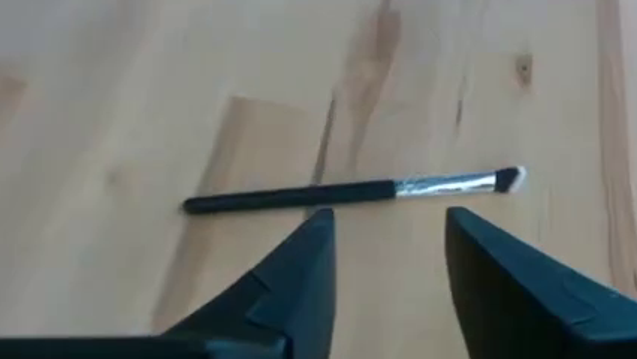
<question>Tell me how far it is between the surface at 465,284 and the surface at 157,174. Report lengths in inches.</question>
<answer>5.9 in</answer>
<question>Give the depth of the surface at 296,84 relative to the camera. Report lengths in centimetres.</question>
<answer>22.0 cm</answer>
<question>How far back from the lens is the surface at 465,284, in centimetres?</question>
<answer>9.0 cm</answer>
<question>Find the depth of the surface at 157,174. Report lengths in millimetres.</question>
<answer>205 mm</answer>
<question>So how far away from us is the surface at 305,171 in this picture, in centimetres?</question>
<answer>20.4 cm</answer>
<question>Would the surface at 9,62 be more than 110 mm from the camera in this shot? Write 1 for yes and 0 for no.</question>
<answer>1</answer>
